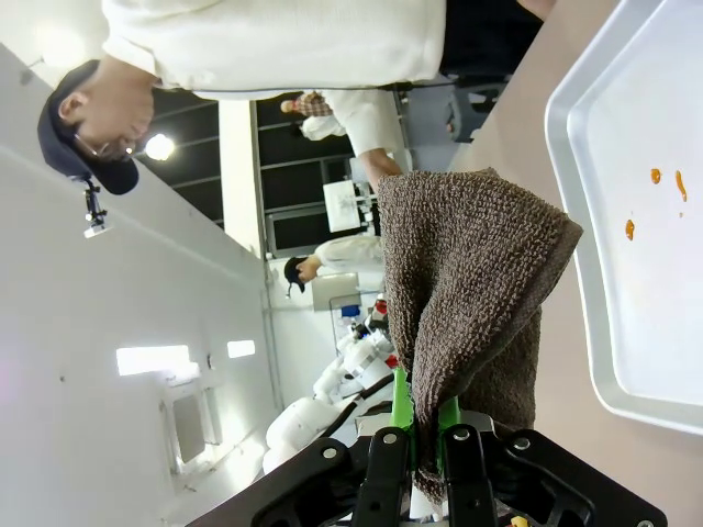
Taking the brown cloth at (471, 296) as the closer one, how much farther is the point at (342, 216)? About 4968 millimeters.
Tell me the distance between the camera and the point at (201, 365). About 3299 millimeters.
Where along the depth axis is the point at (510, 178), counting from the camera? About 593 millimeters.
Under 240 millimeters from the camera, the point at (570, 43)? No.
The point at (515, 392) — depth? About 125 millimeters.
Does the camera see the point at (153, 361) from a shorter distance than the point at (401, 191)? No.
